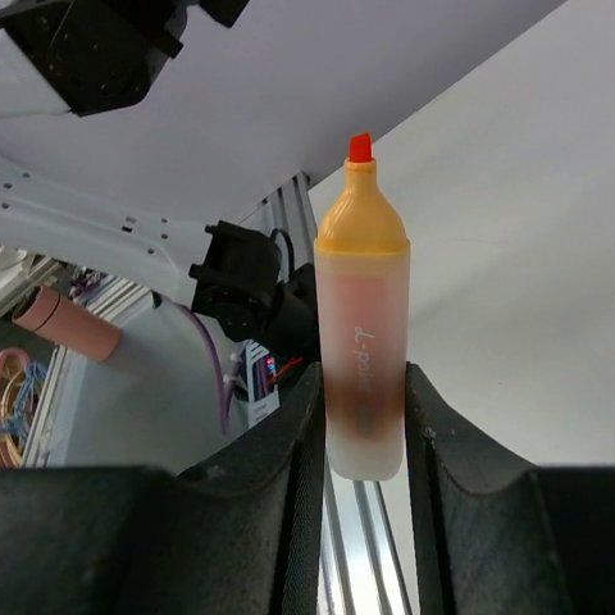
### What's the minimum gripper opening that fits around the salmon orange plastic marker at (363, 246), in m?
Just about 0.022 meters.

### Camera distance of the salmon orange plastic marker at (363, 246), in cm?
Close to 11.5 centimeters.

